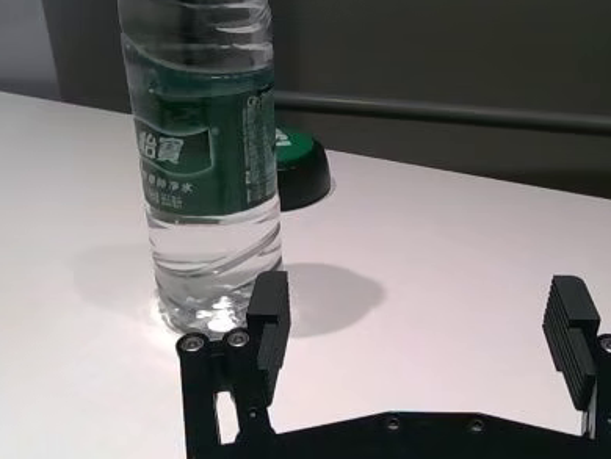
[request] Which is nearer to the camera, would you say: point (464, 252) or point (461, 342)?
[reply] point (461, 342)
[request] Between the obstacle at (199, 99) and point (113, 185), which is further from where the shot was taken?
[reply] point (113, 185)
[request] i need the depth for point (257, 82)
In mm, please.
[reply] 256
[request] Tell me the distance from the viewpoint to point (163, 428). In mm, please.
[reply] 256
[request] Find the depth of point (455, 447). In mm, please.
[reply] 105
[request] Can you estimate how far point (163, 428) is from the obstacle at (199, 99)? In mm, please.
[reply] 132
